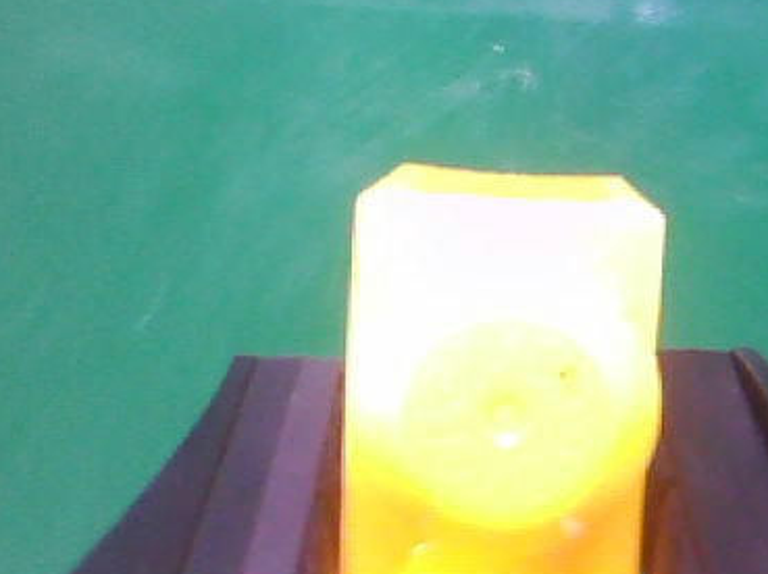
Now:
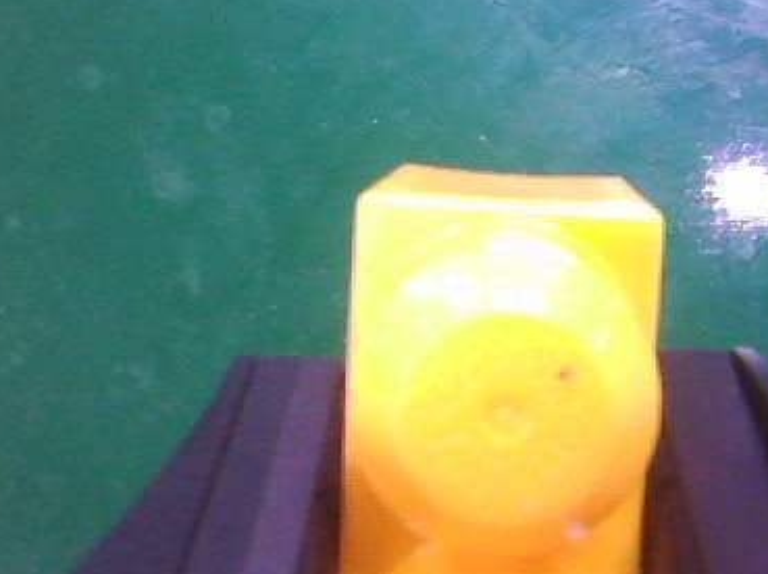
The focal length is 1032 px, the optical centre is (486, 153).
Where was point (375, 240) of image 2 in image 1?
moved
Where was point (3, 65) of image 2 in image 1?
out of view
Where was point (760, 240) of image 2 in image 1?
hidden
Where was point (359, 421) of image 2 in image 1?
moved
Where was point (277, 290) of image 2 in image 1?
out of view
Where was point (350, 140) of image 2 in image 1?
[17, 275]
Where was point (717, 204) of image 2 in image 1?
hidden
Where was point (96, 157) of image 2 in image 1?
out of view
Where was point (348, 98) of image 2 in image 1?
out of view
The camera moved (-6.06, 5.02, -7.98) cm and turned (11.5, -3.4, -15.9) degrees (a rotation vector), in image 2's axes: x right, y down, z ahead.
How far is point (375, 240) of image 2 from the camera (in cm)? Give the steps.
Match in image 1: it moved, so can't triangulate
Depth by eye ≈ 10.7 cm
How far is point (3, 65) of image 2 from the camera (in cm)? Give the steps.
Match in image 1: out of view, so can't triangulate
Depth by eye ≈ 31.9 cm
